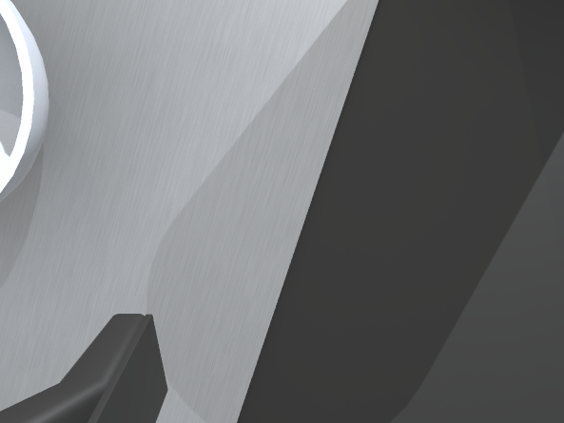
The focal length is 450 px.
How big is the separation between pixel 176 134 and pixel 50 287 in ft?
0.226

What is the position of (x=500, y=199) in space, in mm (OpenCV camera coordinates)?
(69, -4, 138)

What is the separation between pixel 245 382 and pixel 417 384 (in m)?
0.057

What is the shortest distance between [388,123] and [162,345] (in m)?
0.106

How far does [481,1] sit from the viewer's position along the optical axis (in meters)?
0.134

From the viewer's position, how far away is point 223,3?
144mm

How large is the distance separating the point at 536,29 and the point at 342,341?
116 millimetres

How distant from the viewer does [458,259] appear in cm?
14.2

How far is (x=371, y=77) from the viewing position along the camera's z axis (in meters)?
0.141

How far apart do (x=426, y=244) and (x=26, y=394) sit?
0.148 m

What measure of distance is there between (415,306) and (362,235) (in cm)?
2.9

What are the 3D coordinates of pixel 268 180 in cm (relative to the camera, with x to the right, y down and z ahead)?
(-0.4, -1.0, 14.7)

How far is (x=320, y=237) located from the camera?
0.148m

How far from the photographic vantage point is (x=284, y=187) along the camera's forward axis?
0.481ft

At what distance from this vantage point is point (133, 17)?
14.9cm

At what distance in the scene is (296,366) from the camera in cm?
15.3

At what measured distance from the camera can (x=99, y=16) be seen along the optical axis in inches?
5.94

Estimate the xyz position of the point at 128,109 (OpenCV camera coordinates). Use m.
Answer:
(-0.050, -0.033, 0.152)
